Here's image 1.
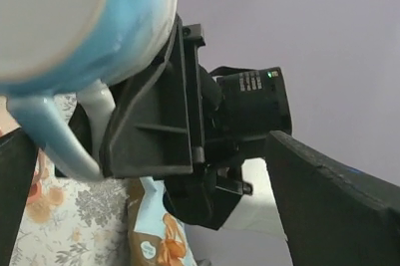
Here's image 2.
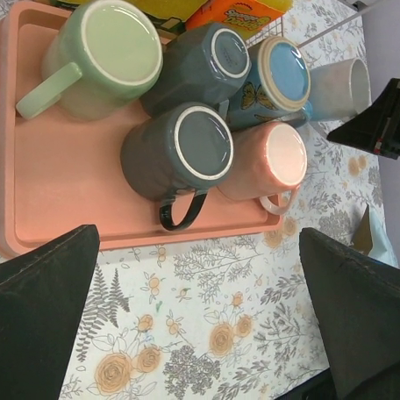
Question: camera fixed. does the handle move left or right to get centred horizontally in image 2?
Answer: Right

